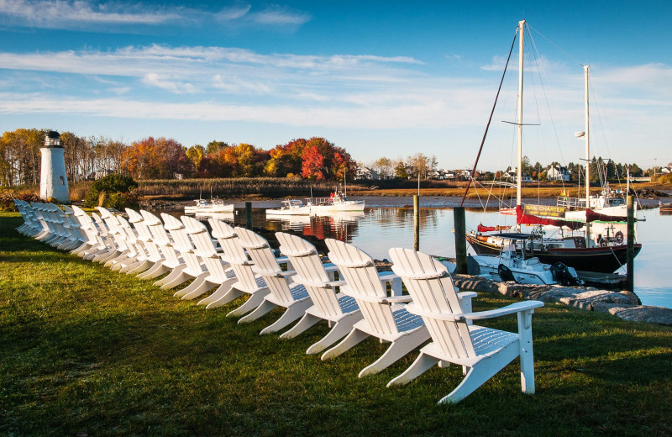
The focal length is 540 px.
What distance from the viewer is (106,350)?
4.73 metres

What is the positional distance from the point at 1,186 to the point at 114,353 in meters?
36.2

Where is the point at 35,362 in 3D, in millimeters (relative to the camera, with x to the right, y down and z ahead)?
(-2415, 1158, 4328)

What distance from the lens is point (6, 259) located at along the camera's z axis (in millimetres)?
10172

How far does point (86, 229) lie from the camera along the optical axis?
10.5 metres

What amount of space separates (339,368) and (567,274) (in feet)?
42.1

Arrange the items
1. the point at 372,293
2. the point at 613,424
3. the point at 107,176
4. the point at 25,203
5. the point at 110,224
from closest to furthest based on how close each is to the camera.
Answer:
the point at 613,424 < the point at 372,293 < the point at 110,224 < the point at 25,203 < the point at 107,176

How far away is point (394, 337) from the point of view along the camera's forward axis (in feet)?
13.4

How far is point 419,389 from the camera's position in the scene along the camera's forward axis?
377 cm

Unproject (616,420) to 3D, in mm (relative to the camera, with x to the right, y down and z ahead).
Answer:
(1668, 1203, 3205)

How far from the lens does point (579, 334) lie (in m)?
5.26

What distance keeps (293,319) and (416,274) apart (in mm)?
1990

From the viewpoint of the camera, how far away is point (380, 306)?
4062 millimetres

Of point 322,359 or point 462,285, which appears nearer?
point 322,359

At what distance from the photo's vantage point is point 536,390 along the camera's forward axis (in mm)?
3742

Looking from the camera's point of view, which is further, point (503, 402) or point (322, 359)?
point (322, 359)

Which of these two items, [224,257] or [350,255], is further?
[224,257]

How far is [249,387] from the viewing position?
12.6 ft

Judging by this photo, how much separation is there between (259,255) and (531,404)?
2.82 metres

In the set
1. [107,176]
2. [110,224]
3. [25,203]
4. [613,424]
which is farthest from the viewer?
[107,176]

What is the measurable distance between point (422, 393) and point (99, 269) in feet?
23.1

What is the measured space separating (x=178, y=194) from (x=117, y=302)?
68906mm

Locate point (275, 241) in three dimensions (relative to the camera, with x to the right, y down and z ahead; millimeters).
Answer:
(-3018, 1161, 27047)
